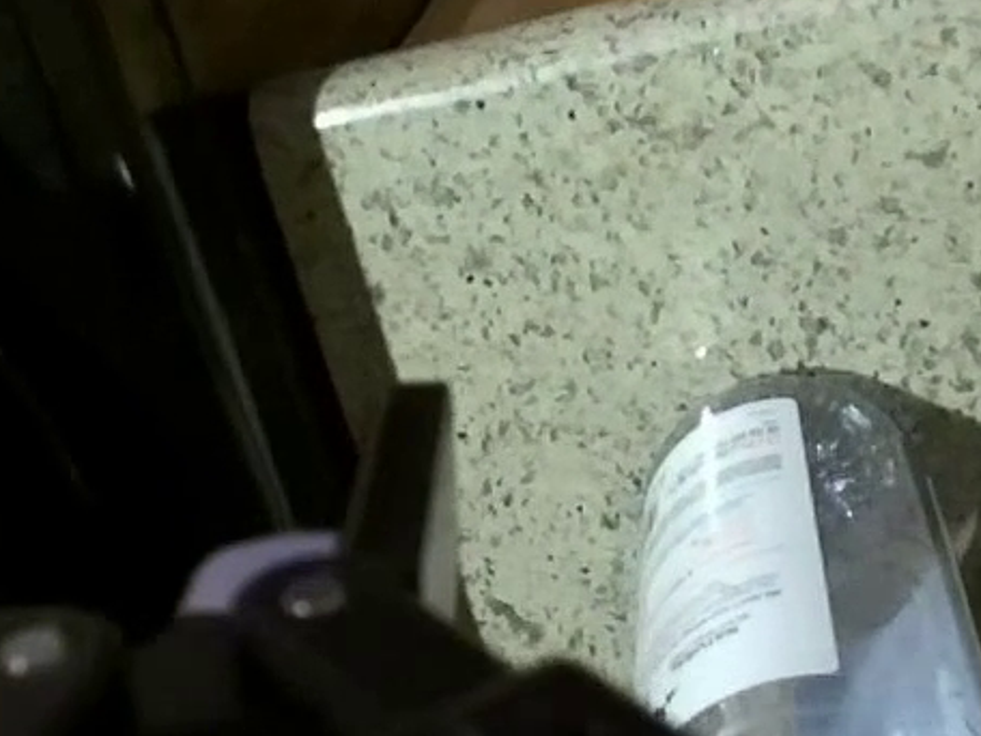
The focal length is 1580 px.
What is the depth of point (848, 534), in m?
0.354
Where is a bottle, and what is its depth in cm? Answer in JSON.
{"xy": [812, 663], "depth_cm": 30.7}
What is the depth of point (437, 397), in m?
0.152
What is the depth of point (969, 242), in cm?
42.8
